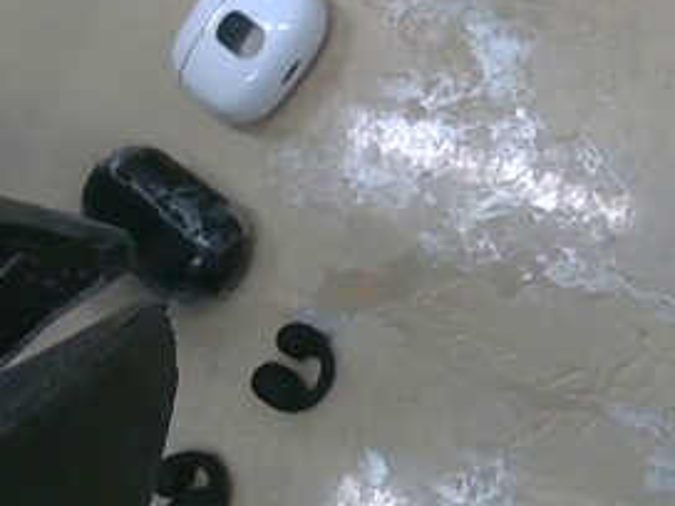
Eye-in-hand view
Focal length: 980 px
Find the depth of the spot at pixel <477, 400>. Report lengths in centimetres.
The spot at pixel <477, 400> sits 28.1cm from the camera.
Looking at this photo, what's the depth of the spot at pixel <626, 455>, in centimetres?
Looking through the camera, the spot at pixel <626, 455> is about 25.7cm away.
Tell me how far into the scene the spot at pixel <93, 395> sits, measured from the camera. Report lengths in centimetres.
From the lens, the spot at pixel <93, 395> is about 12.1cm away.
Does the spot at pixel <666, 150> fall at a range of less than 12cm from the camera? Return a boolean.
False
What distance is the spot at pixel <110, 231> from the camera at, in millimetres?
The spot at pixel <110, 231> has a depth from the camera of 269mm.
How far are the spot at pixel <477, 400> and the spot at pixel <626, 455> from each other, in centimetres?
From the spot at pixel <477, 400> to the spot at pixel <626, 455> it is 4.5cm.
